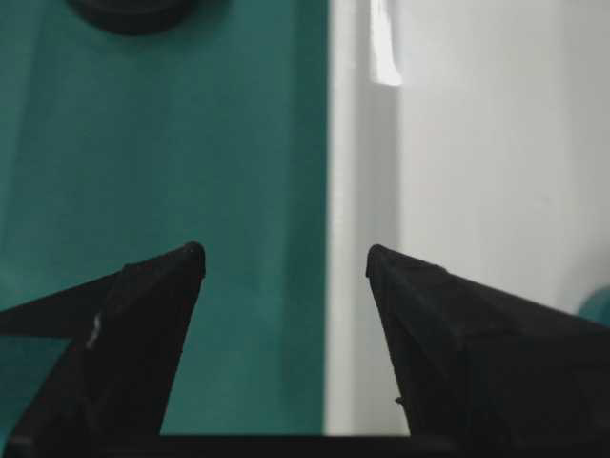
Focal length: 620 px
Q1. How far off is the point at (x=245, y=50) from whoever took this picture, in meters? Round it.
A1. about 0.29 m

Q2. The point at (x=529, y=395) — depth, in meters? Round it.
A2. about 0.08 m

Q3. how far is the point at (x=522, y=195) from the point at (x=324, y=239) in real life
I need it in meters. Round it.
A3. about 0.10 m

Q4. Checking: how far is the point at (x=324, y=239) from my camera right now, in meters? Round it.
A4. about 0.28 m

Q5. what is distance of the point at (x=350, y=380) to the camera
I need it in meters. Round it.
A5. about 0.26 m

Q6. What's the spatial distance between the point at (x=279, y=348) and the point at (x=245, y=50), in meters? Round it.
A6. about 0.14 m

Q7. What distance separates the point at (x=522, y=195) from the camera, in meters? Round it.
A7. about 0.30 m

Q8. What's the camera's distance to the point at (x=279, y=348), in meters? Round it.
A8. about 0.26 m

